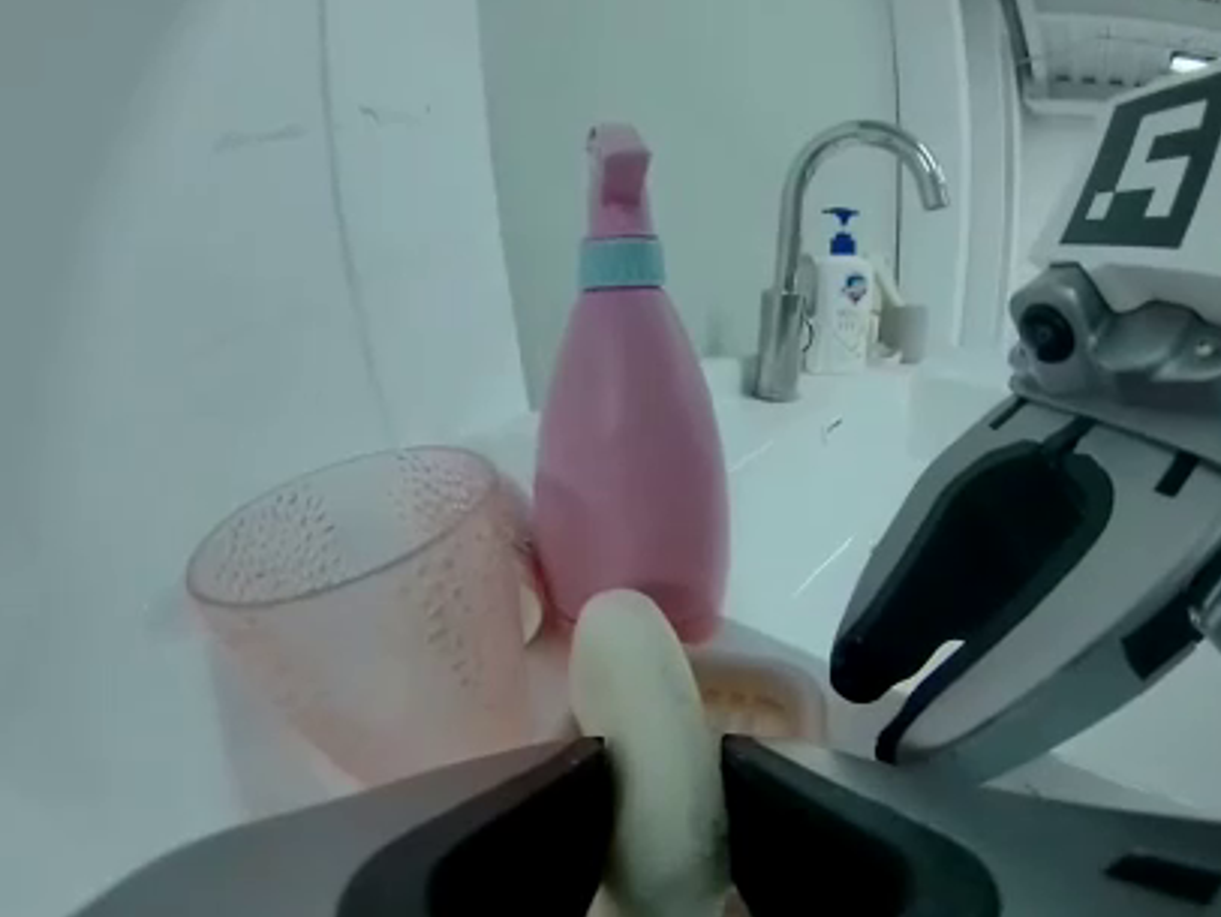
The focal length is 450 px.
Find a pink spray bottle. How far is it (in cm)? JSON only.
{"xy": [627, 500], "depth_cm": 14.4}
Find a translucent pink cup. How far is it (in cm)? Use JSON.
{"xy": [359, 593], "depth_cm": 7.2}
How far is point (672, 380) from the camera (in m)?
0.144
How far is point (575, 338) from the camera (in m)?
0.138
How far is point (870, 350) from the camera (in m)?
0.667
